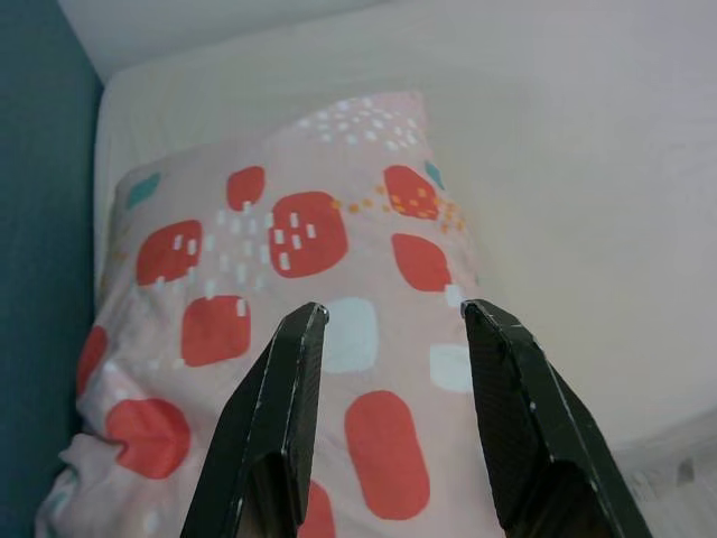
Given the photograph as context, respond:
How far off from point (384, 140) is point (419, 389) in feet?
0.858

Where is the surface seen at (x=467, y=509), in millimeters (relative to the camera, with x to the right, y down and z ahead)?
(66, 152, 288)

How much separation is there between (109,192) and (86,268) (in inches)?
4.11

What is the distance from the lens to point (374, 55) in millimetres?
786

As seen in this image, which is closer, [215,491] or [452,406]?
[215,491]

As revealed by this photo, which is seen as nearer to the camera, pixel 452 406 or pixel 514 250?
pixel 452 406

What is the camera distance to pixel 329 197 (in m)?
0.403

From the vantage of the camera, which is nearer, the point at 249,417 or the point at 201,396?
the point at 249,417

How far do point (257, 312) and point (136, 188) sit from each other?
235 mm

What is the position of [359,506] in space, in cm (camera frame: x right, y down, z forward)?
(-0.2, 14.4, 27.7)

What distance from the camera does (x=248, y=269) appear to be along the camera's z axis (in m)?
0.360

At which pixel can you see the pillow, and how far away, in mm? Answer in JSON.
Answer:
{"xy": [326, 281], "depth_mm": 351}

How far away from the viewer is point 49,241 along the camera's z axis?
464 mm

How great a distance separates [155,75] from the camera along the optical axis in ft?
2.520

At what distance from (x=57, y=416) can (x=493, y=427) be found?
43.6 cm

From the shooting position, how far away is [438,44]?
80.1 cm

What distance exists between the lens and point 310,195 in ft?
1.327

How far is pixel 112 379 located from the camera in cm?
31.5
